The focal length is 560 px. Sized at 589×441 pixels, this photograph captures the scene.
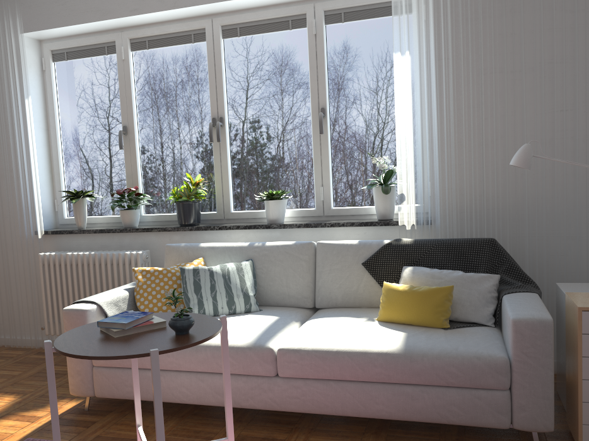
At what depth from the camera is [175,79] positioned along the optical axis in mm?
4218

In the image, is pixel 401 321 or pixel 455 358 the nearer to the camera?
pixel 455 358

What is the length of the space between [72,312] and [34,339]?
5.66 feet

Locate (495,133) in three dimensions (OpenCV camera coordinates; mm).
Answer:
(1185, -509, 3313)

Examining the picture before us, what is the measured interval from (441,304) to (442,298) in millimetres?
33

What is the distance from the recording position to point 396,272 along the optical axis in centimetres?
319

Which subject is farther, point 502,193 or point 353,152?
point 353,152

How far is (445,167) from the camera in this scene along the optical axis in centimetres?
338

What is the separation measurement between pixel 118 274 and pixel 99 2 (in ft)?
6.47

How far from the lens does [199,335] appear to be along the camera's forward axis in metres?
2.02

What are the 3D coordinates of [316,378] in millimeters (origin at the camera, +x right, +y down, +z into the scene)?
(106, 751, 2631)

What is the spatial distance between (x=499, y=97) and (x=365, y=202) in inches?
43.2

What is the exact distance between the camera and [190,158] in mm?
4234

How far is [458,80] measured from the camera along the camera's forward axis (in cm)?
332

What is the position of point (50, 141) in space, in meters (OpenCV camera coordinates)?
(-1.99, -0.64, 4.55)

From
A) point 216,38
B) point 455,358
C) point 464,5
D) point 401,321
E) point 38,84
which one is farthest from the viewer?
point 38,84

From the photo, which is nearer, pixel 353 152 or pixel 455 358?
pixel 455 358

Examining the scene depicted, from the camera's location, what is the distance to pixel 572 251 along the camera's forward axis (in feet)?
10.6

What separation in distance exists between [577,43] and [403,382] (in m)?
2.14

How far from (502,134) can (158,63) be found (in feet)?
8.31

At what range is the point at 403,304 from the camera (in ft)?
9.22

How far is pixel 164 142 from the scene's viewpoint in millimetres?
4285

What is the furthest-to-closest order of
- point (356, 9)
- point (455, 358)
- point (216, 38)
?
point (216, 38)
point (356, 9)
point (455, 358)
